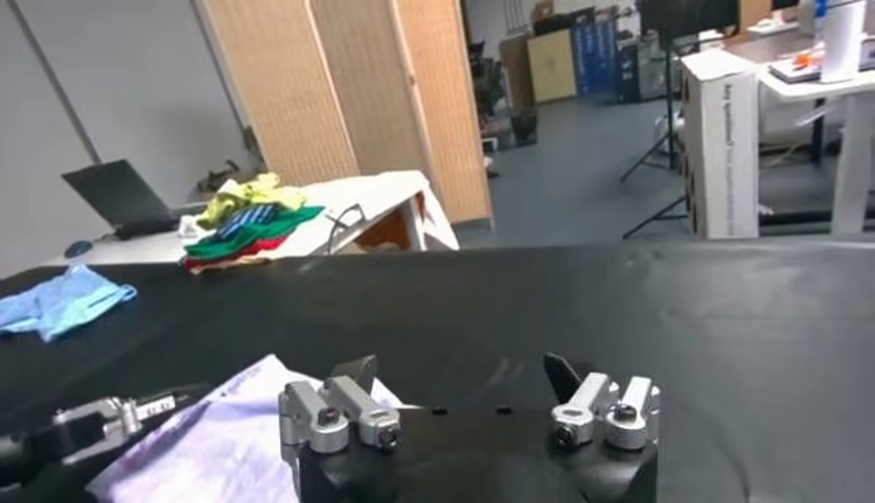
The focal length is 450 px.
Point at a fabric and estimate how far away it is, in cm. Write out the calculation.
Location: (211, 249)
Opposite edges: (189, 257), (321, 209)
Size in the image = √((321 - 189)² + (257 - 209)²) = 140 px
Real size ≈ 31.6 cm
Depth = focal length × real size / size in the image = 450 × 31.6 / 140 = 101.6 cm
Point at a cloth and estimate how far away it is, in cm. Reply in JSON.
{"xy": [62, 304], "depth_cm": 92.9}
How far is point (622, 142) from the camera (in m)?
4.02
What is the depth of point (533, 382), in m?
0.40
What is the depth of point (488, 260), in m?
0.65
